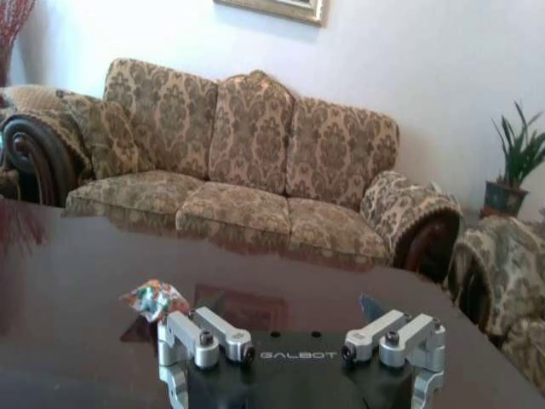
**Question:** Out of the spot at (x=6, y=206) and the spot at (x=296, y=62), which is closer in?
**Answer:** the spot at (x=6, y=206)

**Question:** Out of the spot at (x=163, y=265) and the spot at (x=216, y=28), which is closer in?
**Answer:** the spot at (x=163, y=265)

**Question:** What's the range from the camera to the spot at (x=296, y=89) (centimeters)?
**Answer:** 216 centimeters

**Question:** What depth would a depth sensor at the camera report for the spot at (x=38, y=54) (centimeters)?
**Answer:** 210 centimeters

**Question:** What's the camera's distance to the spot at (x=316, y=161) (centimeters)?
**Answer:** 189 centimeters

